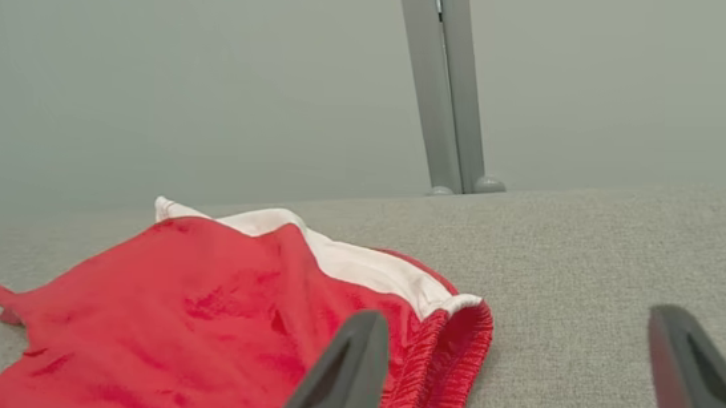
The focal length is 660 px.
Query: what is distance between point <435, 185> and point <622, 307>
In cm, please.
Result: 48.6 centimeters
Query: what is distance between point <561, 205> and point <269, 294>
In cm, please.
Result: 20.4 centimeters
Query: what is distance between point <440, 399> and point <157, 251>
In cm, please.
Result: 22.2 centimeters
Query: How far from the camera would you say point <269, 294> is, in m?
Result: 0.351 meters
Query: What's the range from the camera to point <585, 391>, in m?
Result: 0.259 meters
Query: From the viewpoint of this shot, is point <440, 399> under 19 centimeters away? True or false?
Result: false
